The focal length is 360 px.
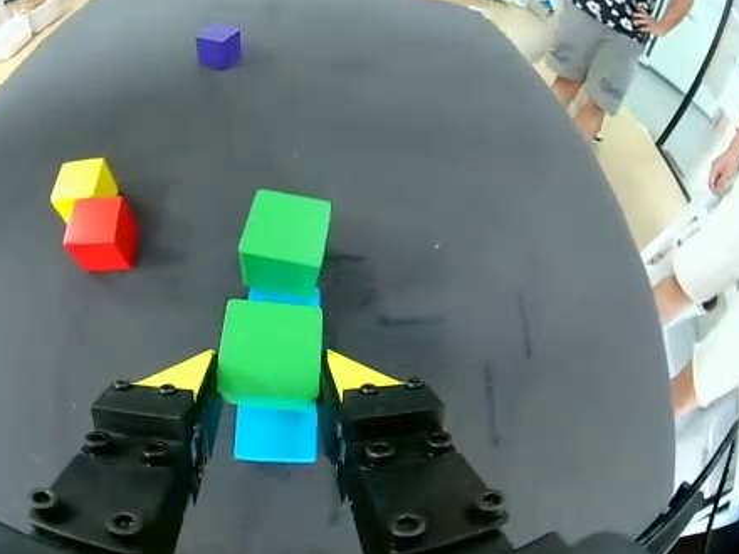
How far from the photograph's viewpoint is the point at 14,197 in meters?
0.15

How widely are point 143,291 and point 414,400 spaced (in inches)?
5.79

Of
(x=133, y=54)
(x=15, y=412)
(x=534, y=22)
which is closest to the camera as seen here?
(x=15, y=412)

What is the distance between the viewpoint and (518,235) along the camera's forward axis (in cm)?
23.4

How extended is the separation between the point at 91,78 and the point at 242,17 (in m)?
0.19

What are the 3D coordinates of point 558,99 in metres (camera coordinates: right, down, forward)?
(0.254, -0.204, 0.364)

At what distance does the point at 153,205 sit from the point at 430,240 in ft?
0.55

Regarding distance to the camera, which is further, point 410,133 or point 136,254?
point 410,133

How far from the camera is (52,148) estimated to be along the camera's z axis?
0.17m

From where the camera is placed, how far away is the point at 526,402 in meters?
0.18

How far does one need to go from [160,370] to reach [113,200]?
0.09m

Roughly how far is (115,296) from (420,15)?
49.6cm

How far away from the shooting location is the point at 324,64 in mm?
282

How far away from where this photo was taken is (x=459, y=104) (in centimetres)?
29.4

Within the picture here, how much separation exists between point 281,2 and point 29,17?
113.99 inches

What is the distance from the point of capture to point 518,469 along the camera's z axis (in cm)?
16.2

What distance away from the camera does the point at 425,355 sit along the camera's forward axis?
180 millimetres

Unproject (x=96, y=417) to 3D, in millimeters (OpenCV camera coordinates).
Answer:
(-57, 35, 58)

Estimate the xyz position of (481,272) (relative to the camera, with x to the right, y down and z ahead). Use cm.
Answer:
(6.9, -0.1, 21.2)

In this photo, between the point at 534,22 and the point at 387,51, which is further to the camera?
the point at 534,22

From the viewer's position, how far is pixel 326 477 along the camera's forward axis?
142 millimetres

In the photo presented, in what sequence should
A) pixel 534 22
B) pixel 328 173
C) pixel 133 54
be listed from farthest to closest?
1. pixel 534 22
2. pixel 133 54
3. pixel 328 173

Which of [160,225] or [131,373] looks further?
[160,225]
